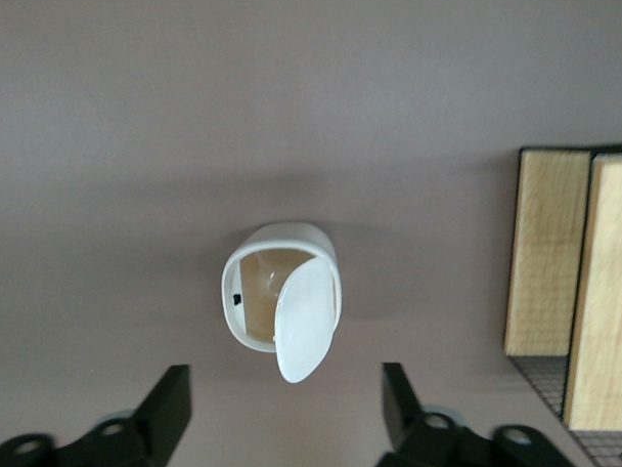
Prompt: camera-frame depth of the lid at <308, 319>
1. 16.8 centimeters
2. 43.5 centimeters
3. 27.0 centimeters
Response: 2. 43.5 centimeters

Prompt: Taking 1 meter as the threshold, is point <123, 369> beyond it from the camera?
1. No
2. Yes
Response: 1. No

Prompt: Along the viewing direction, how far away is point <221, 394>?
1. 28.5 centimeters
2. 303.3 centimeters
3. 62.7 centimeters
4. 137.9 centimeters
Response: 3. 62.7 centimeters

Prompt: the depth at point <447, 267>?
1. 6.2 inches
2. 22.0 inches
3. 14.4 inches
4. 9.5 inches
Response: 2. 22.0 inches

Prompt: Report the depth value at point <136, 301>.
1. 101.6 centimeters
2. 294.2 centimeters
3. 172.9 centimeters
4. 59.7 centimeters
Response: 4. 59.7 centimeters

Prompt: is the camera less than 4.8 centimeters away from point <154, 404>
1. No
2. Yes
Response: 1. No

